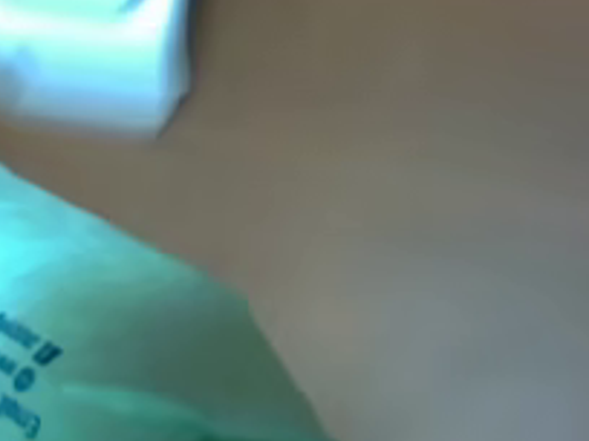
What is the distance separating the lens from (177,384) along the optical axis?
0.252 ft

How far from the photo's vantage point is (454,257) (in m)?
0.40

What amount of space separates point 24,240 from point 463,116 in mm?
342

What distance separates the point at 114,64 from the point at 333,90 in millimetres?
96

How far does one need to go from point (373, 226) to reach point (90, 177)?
12.2cm

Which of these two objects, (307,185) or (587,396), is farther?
(307,185)

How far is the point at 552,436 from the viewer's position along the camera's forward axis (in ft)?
1.24

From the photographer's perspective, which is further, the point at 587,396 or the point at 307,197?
the point at 307,197

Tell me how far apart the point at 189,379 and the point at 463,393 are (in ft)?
1.03

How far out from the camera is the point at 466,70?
0.42 metres

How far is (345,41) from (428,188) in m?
0.07

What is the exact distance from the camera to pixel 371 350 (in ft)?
1.27

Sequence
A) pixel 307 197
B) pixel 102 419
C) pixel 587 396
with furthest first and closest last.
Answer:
pixel 307 197, pixel 587 396, pixel 102 419

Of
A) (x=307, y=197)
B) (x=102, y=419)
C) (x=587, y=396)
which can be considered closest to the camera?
(x=102, y=419)

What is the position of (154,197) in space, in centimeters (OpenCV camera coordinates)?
(-6.1, -1.0, 40.7)

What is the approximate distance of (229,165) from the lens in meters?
0.41

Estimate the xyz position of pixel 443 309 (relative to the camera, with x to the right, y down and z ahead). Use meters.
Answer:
(0.054, 0.034, 0.391)

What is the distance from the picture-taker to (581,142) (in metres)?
0.41

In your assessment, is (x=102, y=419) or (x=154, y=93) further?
(x=154, y=93)

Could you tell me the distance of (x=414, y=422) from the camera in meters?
0.38

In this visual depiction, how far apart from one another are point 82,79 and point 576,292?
21.7cm

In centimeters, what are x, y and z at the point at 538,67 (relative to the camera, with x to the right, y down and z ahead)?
(9.7, -6.4, 41.9)

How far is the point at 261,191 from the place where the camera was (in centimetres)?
40.7
